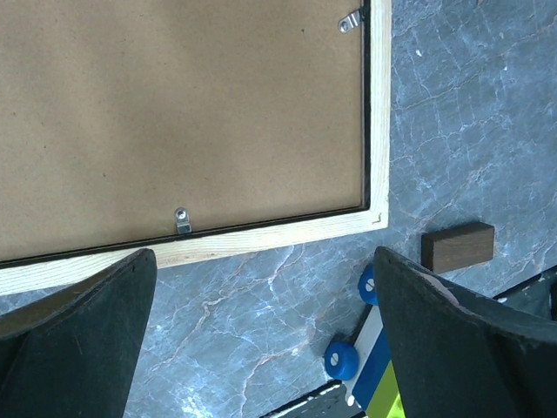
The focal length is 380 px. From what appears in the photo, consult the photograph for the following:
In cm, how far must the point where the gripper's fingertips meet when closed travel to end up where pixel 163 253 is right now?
9.4

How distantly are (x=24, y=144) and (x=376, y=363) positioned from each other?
0.26 meters

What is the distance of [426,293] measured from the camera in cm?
10.0

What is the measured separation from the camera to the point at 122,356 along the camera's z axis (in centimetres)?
11.2

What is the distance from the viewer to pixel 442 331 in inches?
3.59

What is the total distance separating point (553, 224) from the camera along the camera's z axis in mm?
347

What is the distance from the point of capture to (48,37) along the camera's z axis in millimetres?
184

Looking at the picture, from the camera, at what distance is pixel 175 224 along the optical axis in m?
0.23

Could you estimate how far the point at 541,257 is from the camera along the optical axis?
35.2 centimetres

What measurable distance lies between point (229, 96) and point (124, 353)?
153 millimetres

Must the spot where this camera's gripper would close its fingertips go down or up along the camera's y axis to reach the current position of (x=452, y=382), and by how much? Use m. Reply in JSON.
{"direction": "down", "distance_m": 0.021}

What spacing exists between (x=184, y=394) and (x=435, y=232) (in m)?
0.23

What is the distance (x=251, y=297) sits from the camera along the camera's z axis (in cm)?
26.7

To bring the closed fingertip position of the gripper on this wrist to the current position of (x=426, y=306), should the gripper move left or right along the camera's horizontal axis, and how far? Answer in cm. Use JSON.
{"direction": "right", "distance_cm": 4.5}

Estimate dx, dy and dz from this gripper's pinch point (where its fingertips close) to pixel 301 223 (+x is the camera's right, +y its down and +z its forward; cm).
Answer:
(2.1, -1.0, 9.6)

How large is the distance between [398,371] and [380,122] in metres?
0.17

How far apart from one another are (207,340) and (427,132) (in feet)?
0.72

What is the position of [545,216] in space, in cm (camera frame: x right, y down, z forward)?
(23.8, 0.7, 34.0)

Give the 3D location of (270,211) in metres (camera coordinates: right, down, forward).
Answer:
(-0.006, 0.001, 0.244)

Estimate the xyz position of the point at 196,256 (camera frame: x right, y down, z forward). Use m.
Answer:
(-0.050, 0.029, 0.226)

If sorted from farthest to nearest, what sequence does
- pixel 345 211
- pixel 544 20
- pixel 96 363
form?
pixel 544 20
pixel 345 211
pixel 96 363

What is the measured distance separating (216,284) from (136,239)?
0.06m

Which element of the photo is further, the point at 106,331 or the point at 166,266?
the point at 166,266

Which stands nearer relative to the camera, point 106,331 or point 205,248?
point 106,331

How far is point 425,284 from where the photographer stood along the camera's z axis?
0.10m

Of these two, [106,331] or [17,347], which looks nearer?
[17,347]

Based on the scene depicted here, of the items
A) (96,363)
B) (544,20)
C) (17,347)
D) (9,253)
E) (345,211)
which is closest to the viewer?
(17,347)
